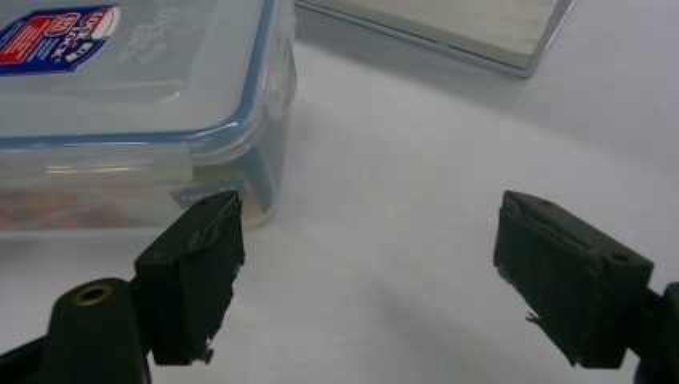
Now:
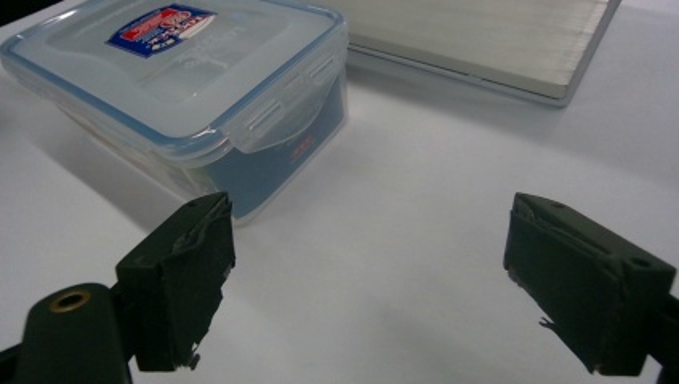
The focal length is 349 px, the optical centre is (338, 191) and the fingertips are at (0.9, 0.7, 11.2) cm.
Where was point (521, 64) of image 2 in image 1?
[487, 32]
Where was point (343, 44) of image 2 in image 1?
[292, 1]
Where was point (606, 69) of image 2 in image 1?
[572, 41]
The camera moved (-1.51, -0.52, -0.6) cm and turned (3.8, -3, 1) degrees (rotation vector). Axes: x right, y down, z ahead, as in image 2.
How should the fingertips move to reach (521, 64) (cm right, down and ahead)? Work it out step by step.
Match in image 1: (487, 32)
Lens distortion: small
Without the rotation = (487, 32) rotated by (-3.8, 3, -1) degrees = (502, 53)
Parallax in x = 502 - 521 = -19 px
Pixels from centre = 502 - 338 = 164 px
Depth = (focal length · move right - pixels from centre · move ahead) / parallax = (349 · (-1.51) - 164 · (-0.6)) / (-19) = (-526.99 - (-98.4)) / (-19) = -428.59 / (-19) = 22.6 cm
Right of the camera = (x - centre x) · depth / focal length = (521 - 338) · 22.6 / 349 = 11.9 cm
Down from the camera = (y - centre y) · depth / focal length = (64 - 191) · 22.6 / 349 = -8.2 cm
Offset = (right, down, depth) - fingertips = (11.9, -8.2, 22.6) - (0.9, 0.7, 11.2) = (11.0, -8.9, 11.4) cm
Between the fingers? no
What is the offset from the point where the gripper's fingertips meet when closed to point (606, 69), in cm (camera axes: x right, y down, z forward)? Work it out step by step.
Match in image 1: (572, 41)
Lens distortion: small
Without the rotation = (572, 41) rotated by (-3.8, 3, -1) degrees = (590, 59)
Parallax in x = 590 - 606 = -16 px
Pixels from centre = 590 - 338 = 252 px
Depth = (focal length · move right - pixels from centre · move ahead) / parallax = (349 · (-1.51) - 252 · (-0.6)) / (-16) = (-526.99 - (-151.2)) / (-16) = -375.79 / (-16) = 23.5 cm
Right of the camera ≈ 18.2 cm
Down from the camera ≈ -8.3 cm
Offset = (right, down, depth) - fingertips = (18.2, -8.3, 23.5) - (0.9, 0.7, 11.2) = (17.3, -9.0, 12.3) cm
Between the fingers? no
